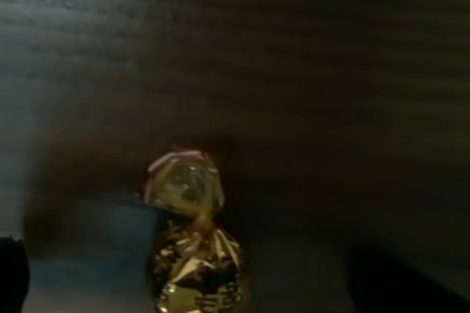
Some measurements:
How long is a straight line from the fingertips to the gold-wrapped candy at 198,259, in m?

0.01 m

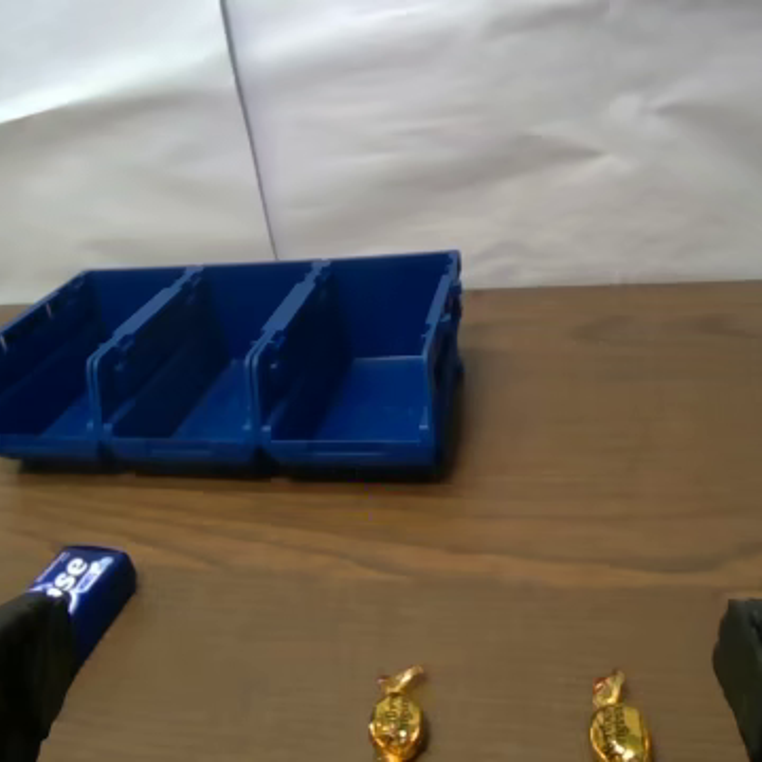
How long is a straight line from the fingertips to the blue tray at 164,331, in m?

0.40 m

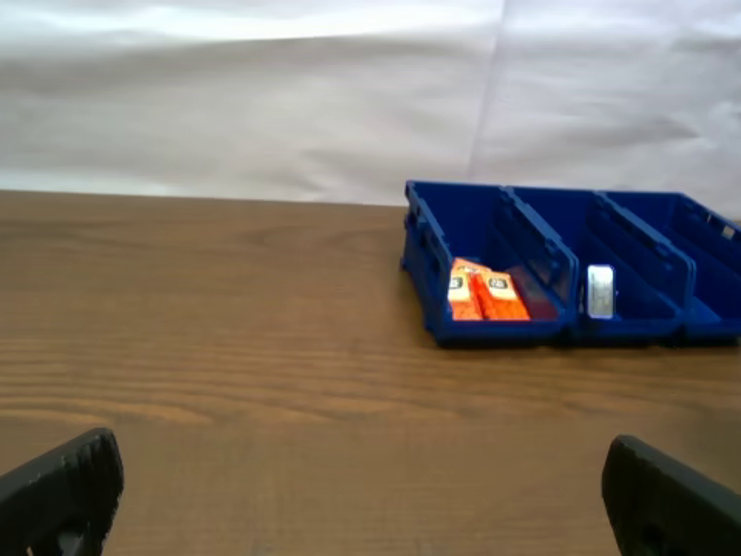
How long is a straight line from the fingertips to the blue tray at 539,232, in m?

0.35 m

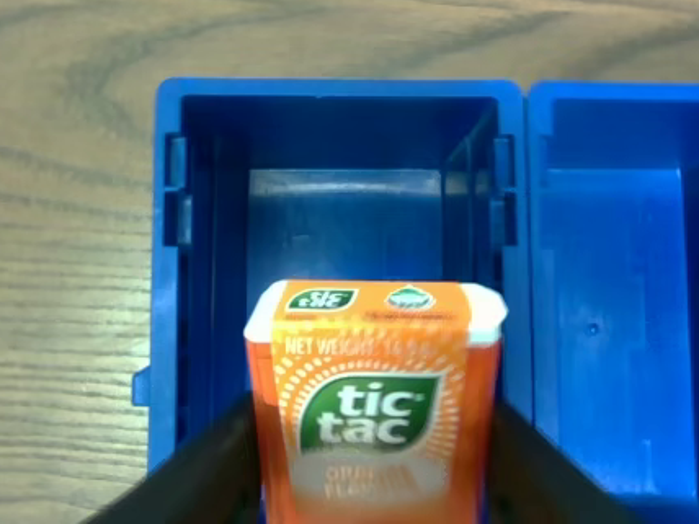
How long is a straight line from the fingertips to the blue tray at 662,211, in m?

0.18 m

